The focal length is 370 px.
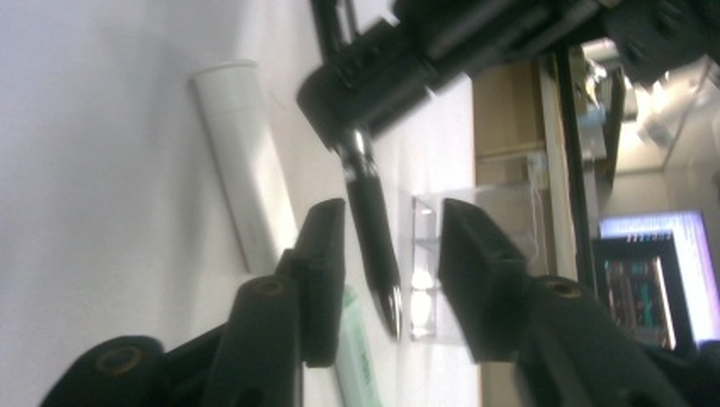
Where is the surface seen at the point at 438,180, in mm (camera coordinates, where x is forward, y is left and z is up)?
(407, -88, 25)

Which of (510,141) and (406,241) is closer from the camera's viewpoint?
(406,241)

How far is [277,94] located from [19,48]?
107 millimetres

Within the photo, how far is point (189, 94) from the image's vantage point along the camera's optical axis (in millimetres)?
151

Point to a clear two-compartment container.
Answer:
(500, 211)

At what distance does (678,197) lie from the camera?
3257 millimetres

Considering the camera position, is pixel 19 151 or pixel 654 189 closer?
pixel 19 151

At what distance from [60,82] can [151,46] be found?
0.122 ft

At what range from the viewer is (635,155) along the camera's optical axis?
352.1cm

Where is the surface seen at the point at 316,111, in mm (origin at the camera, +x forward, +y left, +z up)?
(119, 14, 30)

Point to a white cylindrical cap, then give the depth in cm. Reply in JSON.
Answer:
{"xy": [241, 153], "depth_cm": 14.9}

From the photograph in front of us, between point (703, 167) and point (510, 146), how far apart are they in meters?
2.792

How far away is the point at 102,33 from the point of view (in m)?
0.125

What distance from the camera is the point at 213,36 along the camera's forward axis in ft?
0.539

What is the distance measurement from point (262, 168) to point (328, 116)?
48mm

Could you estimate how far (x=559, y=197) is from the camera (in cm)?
150.5

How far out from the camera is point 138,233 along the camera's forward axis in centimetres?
12.8

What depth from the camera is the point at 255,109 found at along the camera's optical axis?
0.487ft

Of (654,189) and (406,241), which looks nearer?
(406,241)
